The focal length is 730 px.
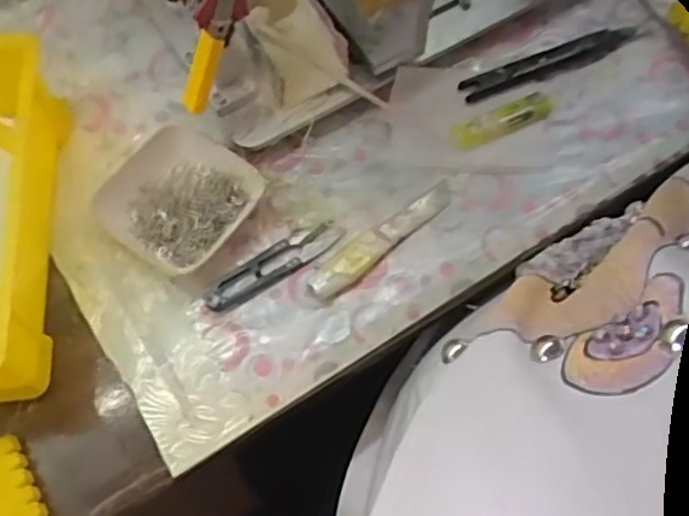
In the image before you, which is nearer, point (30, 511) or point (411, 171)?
point (30, 511)

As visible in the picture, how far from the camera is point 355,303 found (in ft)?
1.601

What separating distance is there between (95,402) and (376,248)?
0.677 ft

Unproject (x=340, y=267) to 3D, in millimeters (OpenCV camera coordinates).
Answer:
(-3, 6, 499)

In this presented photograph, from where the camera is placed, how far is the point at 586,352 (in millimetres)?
283

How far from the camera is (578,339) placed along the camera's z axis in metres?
0.291

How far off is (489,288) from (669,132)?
0.188m

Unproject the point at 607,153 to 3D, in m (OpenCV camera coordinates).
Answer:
(0.194, -0.077, 0.540)

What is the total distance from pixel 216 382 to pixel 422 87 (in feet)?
0.892

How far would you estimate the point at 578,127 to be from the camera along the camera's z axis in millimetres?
552

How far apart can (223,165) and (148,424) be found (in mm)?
205

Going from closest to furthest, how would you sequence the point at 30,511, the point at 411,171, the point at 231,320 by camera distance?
the point at 30,511 → the point at 231,320 → the point at 411,171

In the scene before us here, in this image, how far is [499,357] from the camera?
30.8cm

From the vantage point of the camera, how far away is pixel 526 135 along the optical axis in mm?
545

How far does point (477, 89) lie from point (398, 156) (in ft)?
0.285

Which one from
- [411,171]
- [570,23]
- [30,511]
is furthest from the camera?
[570,23]

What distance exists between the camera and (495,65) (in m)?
0.576

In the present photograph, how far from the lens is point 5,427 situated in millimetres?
457

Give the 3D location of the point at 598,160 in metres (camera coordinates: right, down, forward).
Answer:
(0.186, -0.071, 0.537)

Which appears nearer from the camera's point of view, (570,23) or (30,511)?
(30,511)

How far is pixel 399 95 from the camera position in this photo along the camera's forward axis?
566 mm

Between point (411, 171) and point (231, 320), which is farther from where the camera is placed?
point (411, 171)

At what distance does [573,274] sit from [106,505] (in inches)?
11.81
